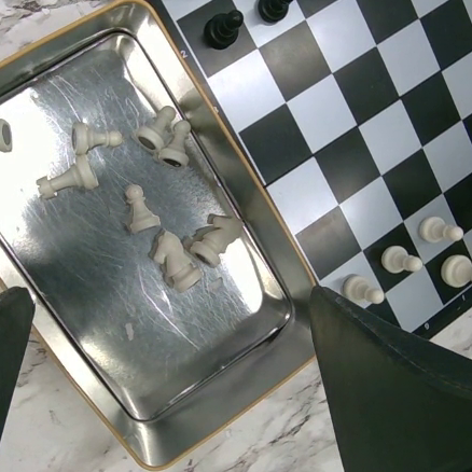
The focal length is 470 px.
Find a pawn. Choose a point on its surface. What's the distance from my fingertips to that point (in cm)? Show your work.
Where the fingertips would meet: pixel (169, 297), depth ≈ 14.9 cm
Pawn: pixel (144, 219), depth ≈ 24.3 cm
Ahead = object depth - fingertip depth = 24.3 - 14.9 = 9.4 cm
Right of the fingertips ≈ -1.7 cm
Down from the fingertips ≈ -2.9 cm
Total distance = √(ahead² + right² + down²) = √(9.4² + (-1.7)² + (-2.9)²) = 10.0 cm
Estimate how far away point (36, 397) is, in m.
0.250
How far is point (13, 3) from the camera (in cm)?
22.5
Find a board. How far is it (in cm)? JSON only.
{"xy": [433, 95], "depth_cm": 26.8}
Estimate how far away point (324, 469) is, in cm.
30.2
